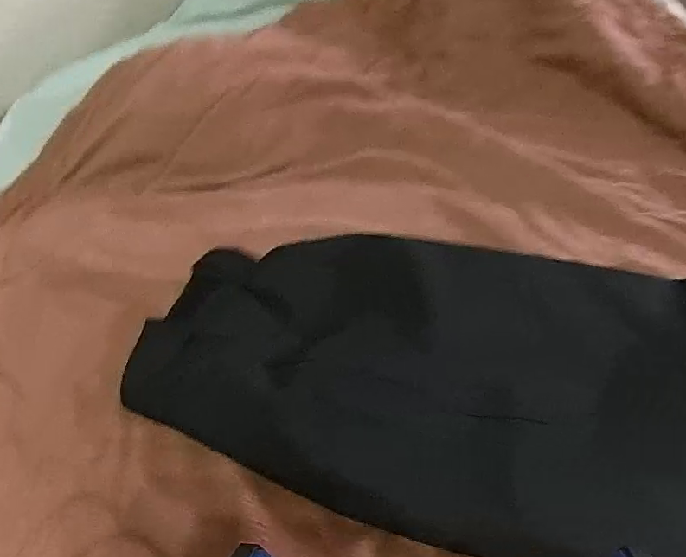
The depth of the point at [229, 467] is 198 mm.
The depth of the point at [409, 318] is 249 mm.
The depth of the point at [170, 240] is 325 mm.
